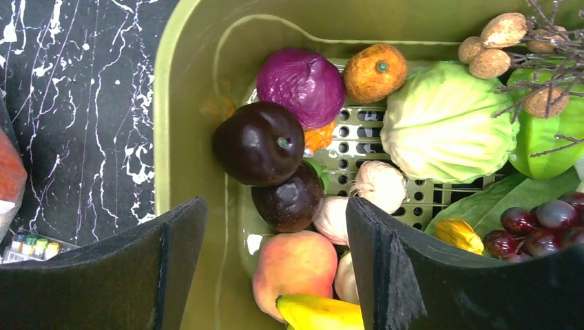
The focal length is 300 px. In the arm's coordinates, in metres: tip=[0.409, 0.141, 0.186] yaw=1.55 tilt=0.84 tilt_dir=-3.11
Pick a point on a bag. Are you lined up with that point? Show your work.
Bag: pixel (13, 173)
Spot straight below the gripper: (285, 186)
Offset right in the picture ~ -0.253 m
Offset up in the picture ~ 0.007 m
Picture right, in the arm's axes = (cos(yaw), sin(yaw)) = (cos(1.55), sin(1.55)) = (0.021, 1.000)
Picture up, in the arm's axes = (-sin(yaw), cos(yaw)) = (-1.000, 0.021)
Move = offset right * picture right + offset up * picture up = -0.253 * (0.021, 1.000) + 0.007 * (-1.000, 0.021) = (-0.012, -0.253) m
New position = tip + move = (0.409, 0.141) + (-0.012, -0.253) = (0.397, -0.112) m
Length of the move = sqrt((-0.012)**2 + (-0.253)**2) = 0.253 m
Lined up (within 0.02 m)? 0.253 >= 0.02, so no
